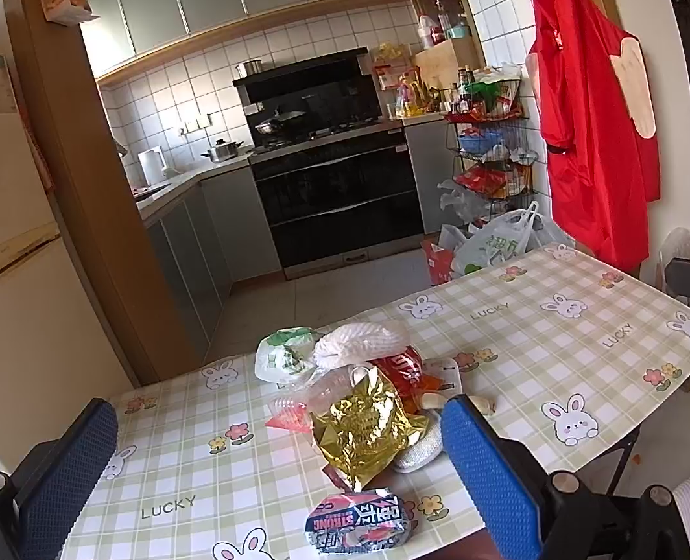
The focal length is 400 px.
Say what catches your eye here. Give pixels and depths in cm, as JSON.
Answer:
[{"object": "table", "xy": [175, 476], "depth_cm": 54.2}]

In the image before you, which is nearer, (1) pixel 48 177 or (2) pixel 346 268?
(1) pixel 48 177

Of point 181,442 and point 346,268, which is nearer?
point 181,442

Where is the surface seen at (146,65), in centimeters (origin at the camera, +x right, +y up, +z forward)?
(-129.5, 149.4, 219.9)

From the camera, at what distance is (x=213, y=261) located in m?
2.114

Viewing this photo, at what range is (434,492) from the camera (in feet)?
1.482

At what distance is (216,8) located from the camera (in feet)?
6.447

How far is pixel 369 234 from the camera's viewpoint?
244.3cm

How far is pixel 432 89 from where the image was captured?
2.267 metres

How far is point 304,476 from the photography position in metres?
0.520

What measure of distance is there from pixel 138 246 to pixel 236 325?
104.5 cm

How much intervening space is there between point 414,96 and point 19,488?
2.453m

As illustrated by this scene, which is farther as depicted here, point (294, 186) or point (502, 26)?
point (294, 186)

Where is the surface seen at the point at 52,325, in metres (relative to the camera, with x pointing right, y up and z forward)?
(-0.603, -0.096, 0.664)

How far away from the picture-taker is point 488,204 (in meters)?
1.842

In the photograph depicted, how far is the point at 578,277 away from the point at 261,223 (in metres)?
1.853

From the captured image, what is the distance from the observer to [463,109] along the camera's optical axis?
175.6cm

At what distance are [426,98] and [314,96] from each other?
0.741 metres
